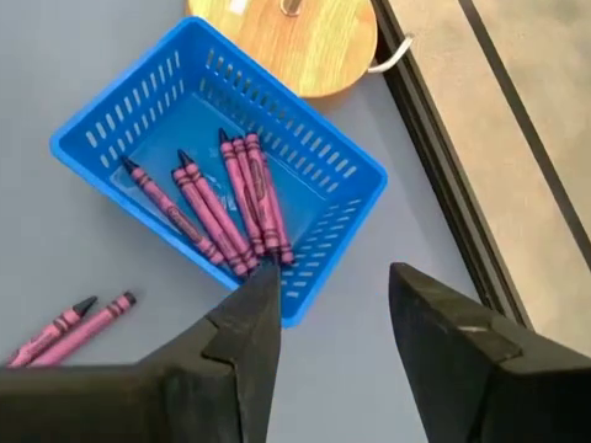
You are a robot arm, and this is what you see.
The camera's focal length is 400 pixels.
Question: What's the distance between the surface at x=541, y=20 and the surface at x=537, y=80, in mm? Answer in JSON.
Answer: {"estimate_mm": 330}

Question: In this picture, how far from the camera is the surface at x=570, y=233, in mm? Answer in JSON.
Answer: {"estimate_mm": 1475}

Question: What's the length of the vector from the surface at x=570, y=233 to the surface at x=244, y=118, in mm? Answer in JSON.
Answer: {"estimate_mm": 1606}

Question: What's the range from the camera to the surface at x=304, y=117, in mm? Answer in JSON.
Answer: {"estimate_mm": 241}

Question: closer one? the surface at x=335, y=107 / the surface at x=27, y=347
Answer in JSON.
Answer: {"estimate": "surface at x=27, y=347"}

